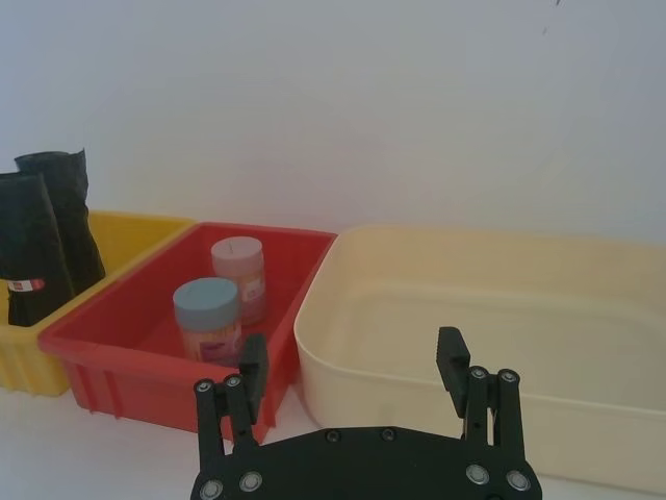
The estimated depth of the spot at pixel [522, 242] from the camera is 0.448 metres.
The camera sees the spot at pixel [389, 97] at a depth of 0.462 metres.
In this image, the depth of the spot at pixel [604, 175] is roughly 0.440 metres.
